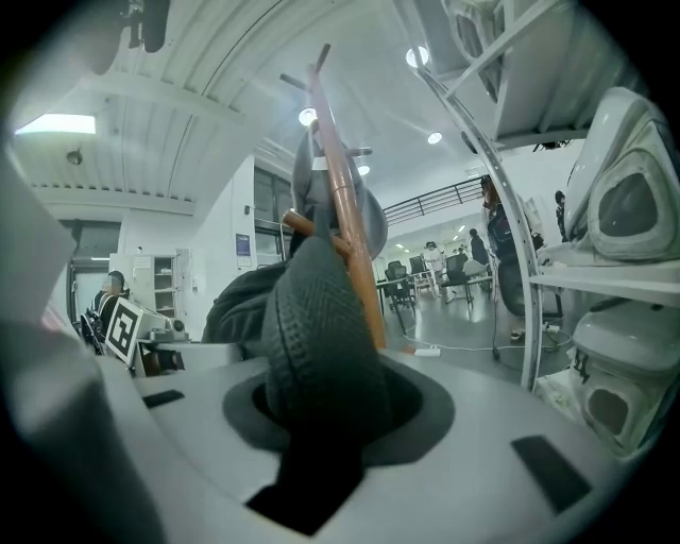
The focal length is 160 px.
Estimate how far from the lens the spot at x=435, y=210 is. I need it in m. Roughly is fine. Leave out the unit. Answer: 4.91
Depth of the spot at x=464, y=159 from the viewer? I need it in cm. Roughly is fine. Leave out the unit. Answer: 400
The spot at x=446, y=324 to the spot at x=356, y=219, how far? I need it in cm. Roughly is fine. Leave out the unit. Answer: 240
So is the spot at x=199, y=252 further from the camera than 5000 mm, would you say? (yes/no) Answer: No.
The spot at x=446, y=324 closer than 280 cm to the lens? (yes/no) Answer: Yes.
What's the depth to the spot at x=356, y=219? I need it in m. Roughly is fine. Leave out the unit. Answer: 0.20
